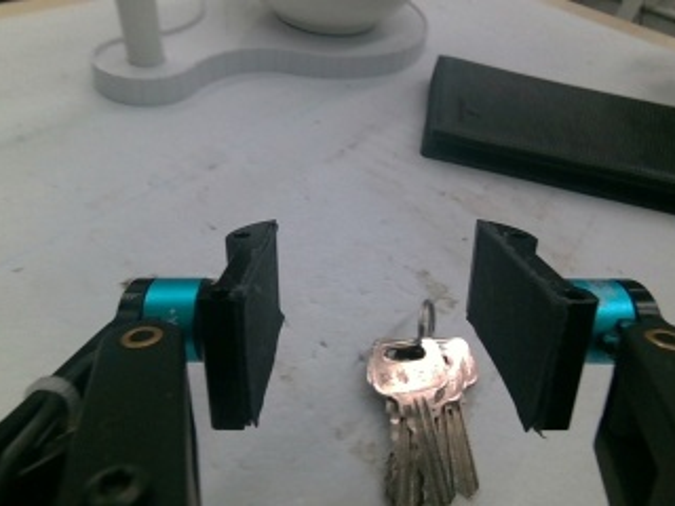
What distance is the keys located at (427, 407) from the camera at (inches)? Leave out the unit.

5.7

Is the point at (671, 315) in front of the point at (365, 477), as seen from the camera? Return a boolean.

false

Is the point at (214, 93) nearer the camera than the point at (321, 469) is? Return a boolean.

false

